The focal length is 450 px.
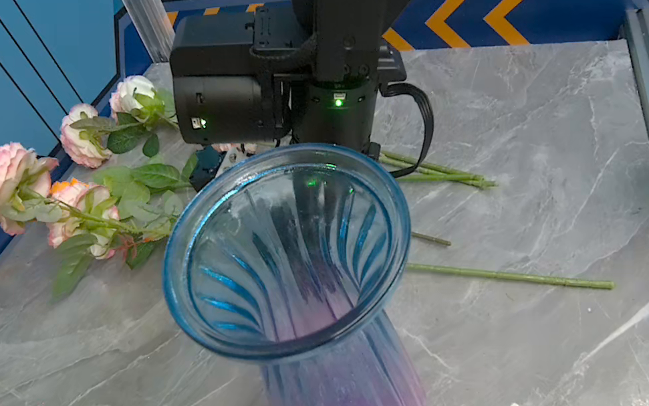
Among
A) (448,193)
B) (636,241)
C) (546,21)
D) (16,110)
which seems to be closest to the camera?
(636,241)

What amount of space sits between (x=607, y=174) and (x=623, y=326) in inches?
6.26

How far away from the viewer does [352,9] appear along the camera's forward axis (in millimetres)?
232

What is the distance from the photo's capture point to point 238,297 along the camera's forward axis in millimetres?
205

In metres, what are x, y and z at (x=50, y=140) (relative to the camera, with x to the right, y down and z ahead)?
(-0.397, -0.082, 0.656)

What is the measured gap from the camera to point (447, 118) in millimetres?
552

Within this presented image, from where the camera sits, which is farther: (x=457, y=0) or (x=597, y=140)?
(x=457, y=0)

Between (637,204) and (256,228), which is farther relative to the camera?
(637,204)

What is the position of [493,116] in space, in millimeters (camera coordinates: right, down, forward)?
(197, -91, 538)

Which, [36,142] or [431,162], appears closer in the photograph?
[431,162]

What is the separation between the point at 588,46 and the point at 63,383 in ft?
2.283

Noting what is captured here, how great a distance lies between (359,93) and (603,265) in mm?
268

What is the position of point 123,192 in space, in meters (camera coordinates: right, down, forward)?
(-0.247, -0.010, 0.553)

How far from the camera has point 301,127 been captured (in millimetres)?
297

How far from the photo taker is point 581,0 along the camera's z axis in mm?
631

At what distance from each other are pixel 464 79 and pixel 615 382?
385mm

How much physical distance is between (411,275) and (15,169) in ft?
1.235

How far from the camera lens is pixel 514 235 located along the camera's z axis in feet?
1.383

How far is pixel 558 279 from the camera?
0.380m

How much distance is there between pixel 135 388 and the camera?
15.44 inches

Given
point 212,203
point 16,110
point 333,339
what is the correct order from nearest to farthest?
point 333,339
point 212,203
point 16,110

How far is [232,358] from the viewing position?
14.5 centimetres

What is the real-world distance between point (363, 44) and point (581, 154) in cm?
33.4
